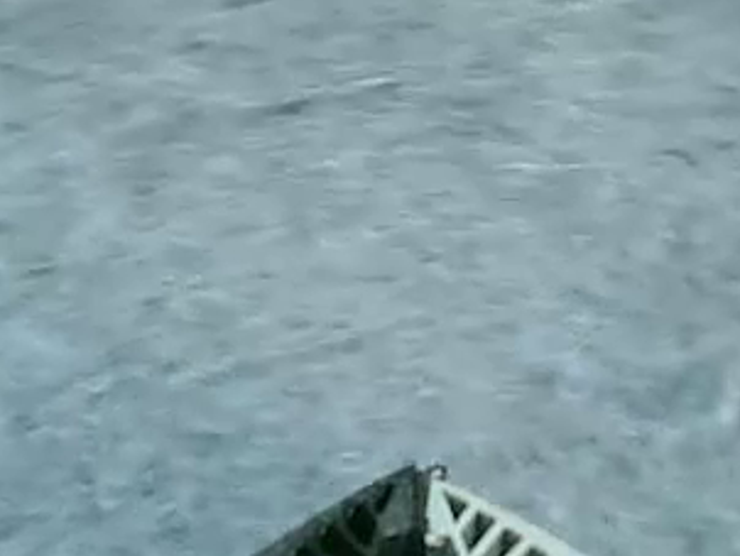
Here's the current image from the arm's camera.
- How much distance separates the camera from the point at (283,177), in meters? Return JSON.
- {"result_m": 0.199}
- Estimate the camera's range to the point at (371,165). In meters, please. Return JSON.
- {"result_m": 0.198}
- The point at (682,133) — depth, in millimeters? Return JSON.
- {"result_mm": 194}
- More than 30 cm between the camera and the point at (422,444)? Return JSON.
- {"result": false}
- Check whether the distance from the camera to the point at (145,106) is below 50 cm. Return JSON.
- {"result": true}
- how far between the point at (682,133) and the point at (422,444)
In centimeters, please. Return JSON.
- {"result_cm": 7.3}
